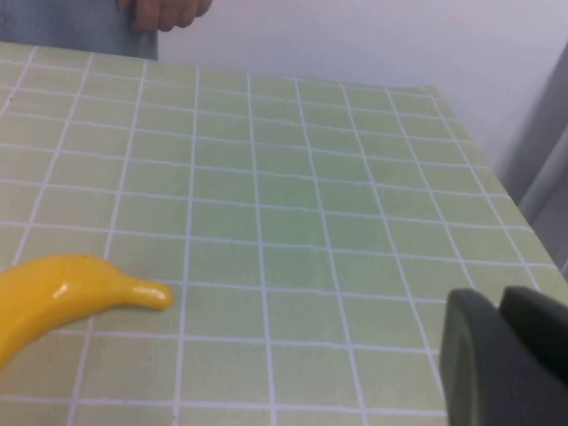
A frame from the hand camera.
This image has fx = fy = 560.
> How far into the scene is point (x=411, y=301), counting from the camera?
14.7 inches.
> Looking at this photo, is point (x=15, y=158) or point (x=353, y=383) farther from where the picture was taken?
Point (x=15, y=158).
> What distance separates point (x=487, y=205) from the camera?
18.7 inches.
